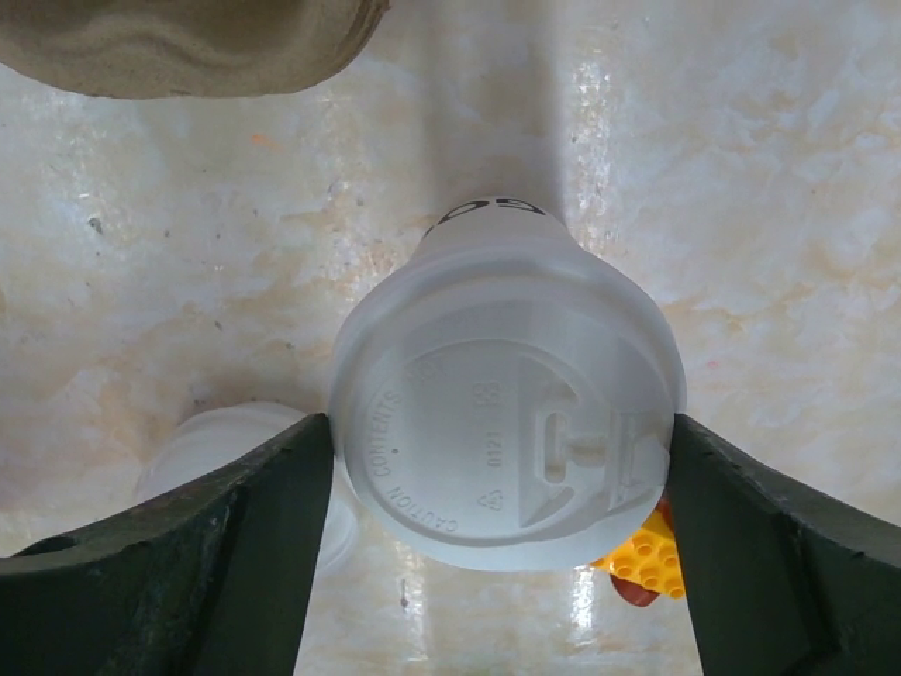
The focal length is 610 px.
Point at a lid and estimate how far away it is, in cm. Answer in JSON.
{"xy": [504, 423], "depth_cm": 13.4}
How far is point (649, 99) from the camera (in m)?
0.221
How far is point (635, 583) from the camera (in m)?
0.306
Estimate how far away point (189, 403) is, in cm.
26.8
